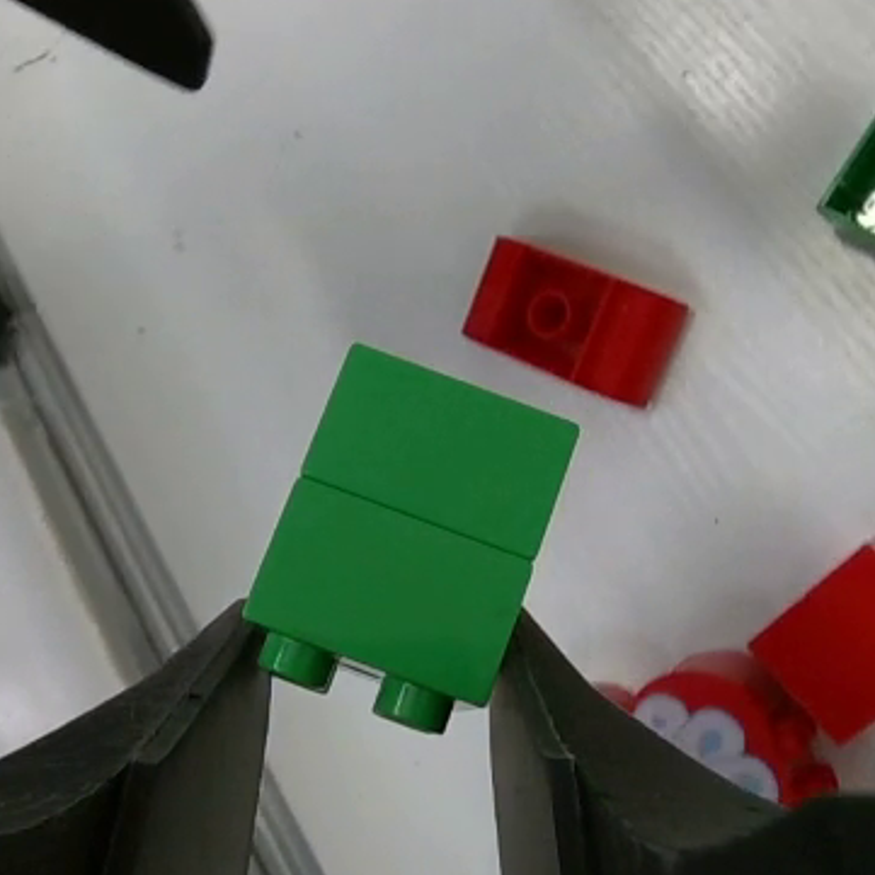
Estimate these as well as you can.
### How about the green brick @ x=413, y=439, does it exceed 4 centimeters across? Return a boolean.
False

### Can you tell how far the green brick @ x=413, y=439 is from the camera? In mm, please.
120 millimeters.

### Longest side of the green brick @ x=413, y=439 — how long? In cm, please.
3.1 centimeters.

